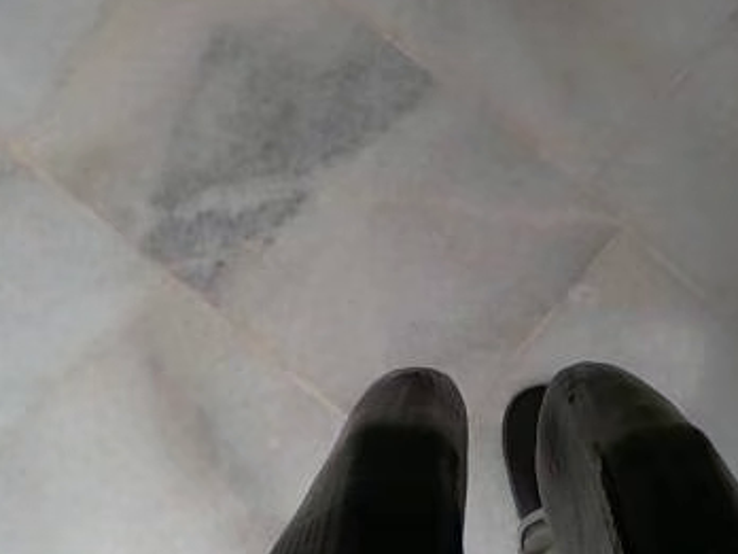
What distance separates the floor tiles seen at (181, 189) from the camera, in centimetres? 72.0
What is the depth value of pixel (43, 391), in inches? 28.4
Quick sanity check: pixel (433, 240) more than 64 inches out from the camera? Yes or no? No
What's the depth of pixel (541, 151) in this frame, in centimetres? 67.5
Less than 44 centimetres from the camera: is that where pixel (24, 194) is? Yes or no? No
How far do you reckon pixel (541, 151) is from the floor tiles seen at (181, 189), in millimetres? 293
